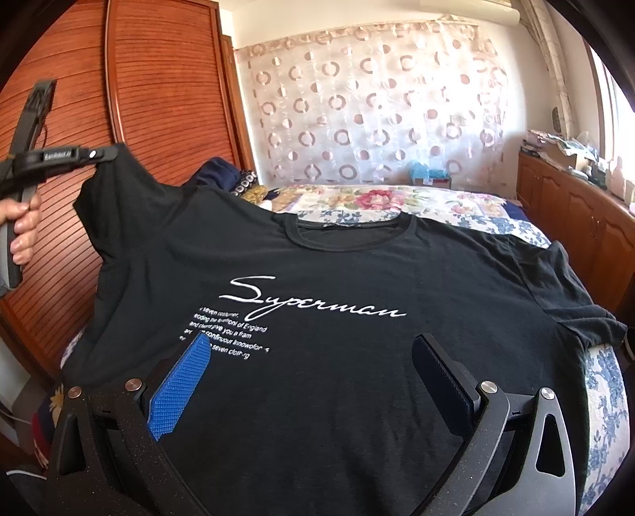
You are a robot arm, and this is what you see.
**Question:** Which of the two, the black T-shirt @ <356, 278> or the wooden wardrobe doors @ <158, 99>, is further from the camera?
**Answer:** the wooden wardrobe doors

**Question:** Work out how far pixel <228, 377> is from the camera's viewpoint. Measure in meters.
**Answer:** about 0.18m

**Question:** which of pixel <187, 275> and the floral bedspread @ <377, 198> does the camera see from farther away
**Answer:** the floral bedspread @ <377, 198>

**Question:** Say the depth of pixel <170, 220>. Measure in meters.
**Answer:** about 0.34m

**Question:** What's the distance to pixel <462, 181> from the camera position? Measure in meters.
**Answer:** about 1.72m

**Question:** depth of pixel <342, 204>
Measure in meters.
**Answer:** about 1.24m

